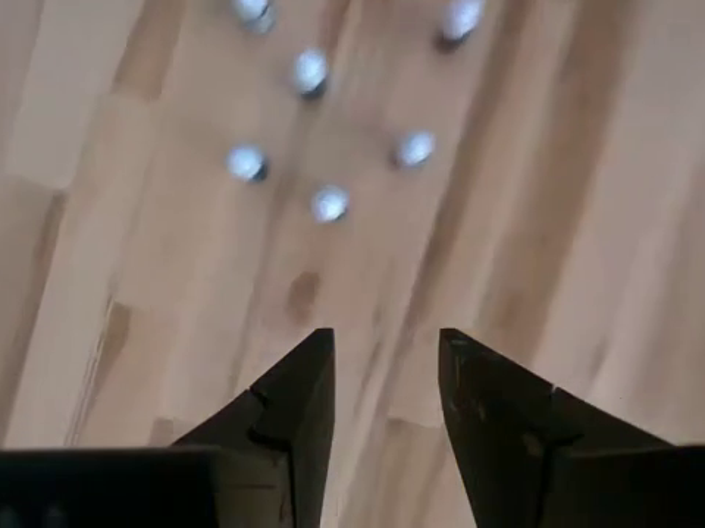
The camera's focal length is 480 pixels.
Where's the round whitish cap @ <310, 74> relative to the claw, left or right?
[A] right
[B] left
B
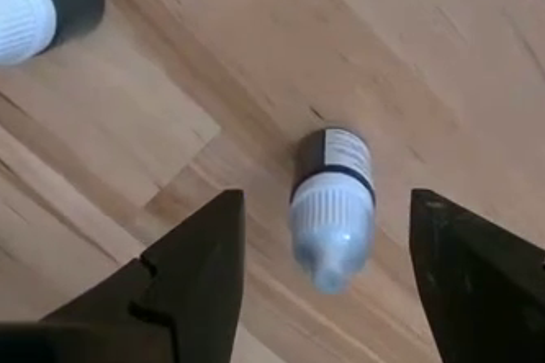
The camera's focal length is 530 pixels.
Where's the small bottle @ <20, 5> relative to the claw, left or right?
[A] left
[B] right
A
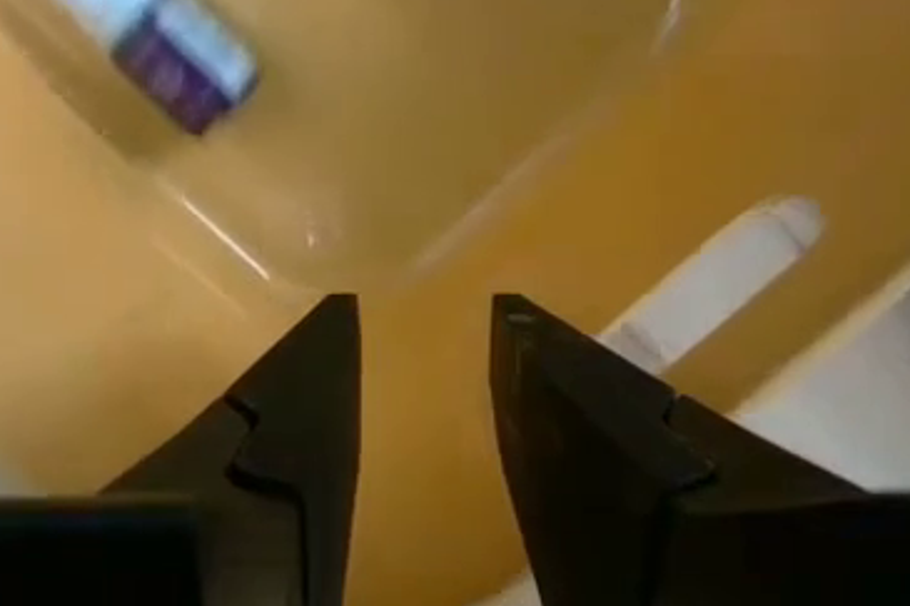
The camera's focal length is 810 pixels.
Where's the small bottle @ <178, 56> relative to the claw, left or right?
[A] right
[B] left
B
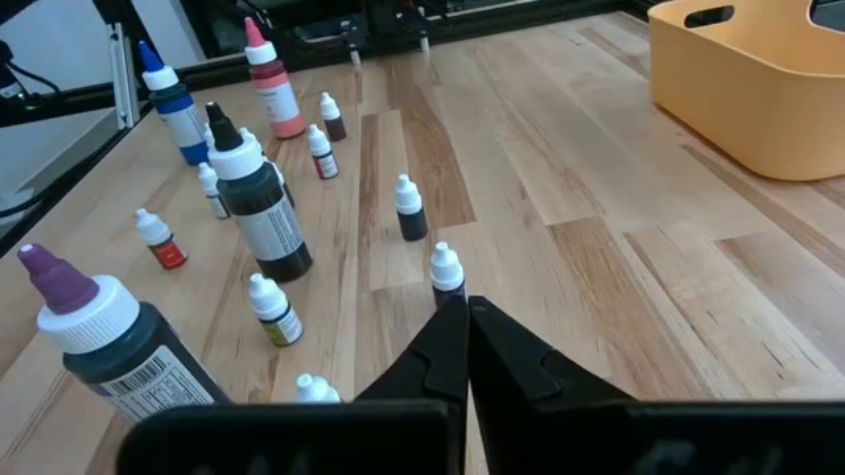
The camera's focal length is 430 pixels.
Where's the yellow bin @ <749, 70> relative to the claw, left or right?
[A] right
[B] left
A
